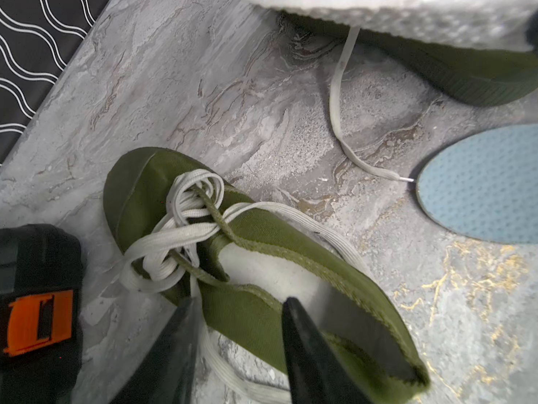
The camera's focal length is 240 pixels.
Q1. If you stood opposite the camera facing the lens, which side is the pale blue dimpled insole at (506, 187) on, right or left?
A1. Left.

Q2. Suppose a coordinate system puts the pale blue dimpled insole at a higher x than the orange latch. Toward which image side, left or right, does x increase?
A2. Right.

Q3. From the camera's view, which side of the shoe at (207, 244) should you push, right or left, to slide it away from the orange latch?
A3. Left.

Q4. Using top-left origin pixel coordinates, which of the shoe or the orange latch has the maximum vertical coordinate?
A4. The orange latch.

